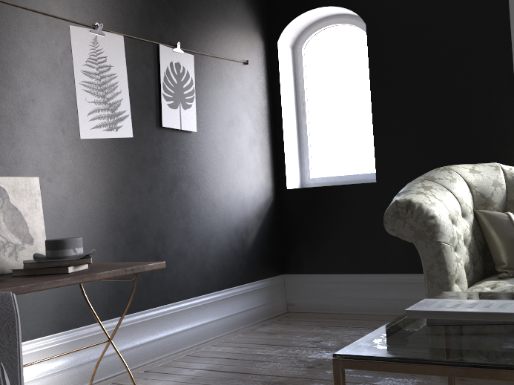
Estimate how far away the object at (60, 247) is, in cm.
290.6
